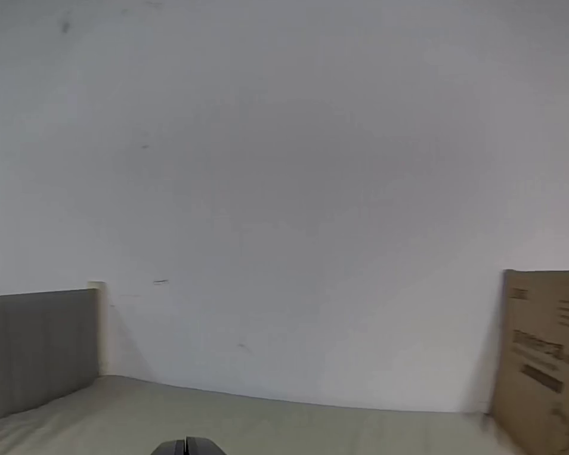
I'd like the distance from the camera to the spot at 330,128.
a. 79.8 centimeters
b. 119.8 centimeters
b
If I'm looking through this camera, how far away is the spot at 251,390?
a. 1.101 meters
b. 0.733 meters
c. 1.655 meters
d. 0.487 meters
a
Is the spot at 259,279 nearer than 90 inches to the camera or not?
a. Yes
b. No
a
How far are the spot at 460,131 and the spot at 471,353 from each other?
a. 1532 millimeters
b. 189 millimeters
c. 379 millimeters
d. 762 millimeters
d
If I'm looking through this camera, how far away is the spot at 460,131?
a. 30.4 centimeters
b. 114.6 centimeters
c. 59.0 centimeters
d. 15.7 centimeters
b
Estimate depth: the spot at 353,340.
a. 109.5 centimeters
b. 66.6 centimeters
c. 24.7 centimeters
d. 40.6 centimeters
a
